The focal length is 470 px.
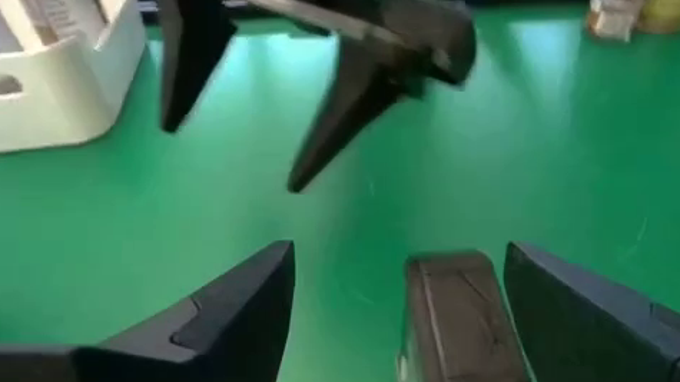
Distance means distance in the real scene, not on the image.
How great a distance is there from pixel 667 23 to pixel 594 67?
9.7 centimetres

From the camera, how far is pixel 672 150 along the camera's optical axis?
31.0 centimetres

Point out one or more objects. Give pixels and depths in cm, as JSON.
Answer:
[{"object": "dark blocky spice tin", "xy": [463, 336], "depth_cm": 14.2}]

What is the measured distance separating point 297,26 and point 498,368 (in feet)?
1.348

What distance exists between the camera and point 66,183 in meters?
0.325

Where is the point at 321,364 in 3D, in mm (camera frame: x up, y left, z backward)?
(-82, 9, -222)

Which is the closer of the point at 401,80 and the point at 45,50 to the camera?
the point at 401,80

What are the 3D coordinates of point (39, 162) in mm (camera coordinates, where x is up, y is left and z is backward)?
(21, 224, -344)

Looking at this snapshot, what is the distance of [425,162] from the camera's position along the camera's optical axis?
31.8 centimetres

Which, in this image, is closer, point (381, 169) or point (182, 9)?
point (182, 9)

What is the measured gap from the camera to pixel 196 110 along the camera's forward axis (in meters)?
0.378

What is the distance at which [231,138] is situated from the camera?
351mm

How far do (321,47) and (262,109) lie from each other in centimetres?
10.5

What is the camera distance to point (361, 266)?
26.0 centimetres

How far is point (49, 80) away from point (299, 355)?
25.0 cm

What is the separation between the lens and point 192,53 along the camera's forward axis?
0.764 ft

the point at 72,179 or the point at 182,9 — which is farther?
the point at 72,179

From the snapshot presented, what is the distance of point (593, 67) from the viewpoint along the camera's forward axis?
38.6 centimetres
